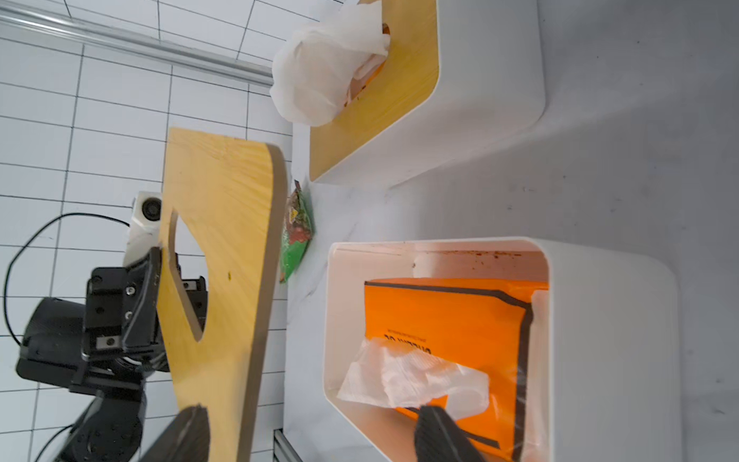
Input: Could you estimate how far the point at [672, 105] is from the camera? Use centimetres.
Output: 21.2 cm
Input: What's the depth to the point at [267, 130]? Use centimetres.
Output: 82.1 cm
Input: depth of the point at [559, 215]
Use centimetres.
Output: 25.9 cm
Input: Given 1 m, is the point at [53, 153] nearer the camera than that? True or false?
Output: true
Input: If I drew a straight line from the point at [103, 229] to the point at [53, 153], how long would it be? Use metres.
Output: 0.163 m
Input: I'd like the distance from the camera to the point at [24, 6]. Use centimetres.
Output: 56.6 cm
